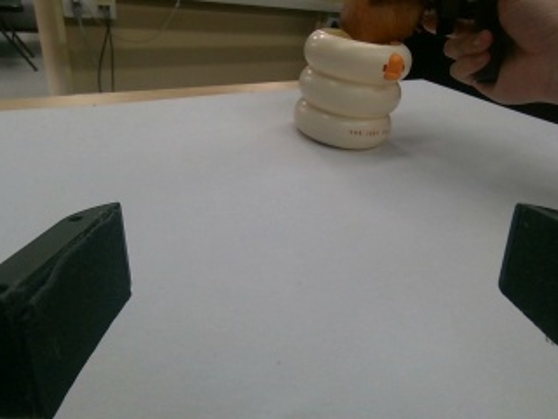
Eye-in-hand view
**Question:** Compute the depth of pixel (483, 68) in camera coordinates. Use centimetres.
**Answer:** 34.7 centimetres

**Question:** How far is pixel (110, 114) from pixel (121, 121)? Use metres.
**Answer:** 0.021 metres

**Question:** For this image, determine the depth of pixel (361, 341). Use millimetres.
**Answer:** 180 millimetres

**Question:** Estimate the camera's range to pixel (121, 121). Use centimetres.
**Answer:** 36.3 centimetres

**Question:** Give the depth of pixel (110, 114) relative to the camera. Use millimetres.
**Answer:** 373 millimetres

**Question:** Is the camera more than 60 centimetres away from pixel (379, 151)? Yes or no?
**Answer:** no

